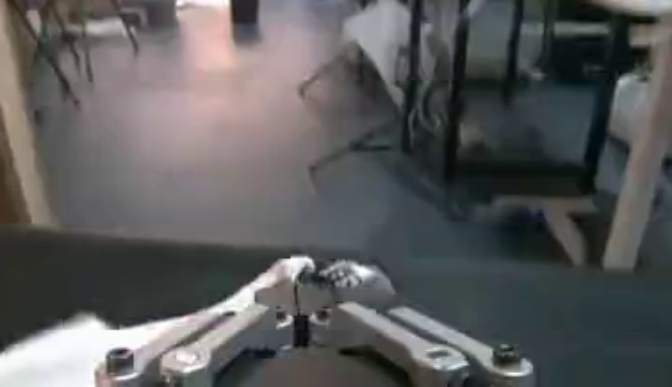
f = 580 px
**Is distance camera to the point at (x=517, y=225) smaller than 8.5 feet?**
Yes

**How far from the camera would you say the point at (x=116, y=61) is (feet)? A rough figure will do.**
13 feet

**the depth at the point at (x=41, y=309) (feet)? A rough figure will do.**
1 foot

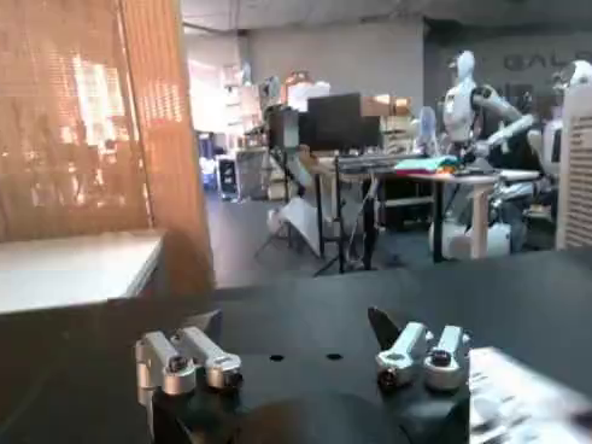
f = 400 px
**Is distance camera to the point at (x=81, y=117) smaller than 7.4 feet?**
Yes

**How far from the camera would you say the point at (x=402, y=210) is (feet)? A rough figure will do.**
14 feet

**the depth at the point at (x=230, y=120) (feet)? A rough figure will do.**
23 feet

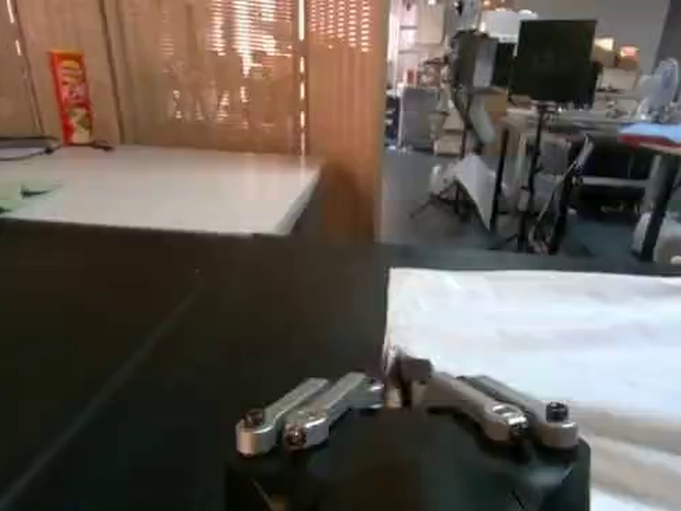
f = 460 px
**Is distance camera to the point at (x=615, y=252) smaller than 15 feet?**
Yes

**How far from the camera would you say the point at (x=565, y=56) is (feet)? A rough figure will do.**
6 feet

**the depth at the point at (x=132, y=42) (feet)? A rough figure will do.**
4 feet

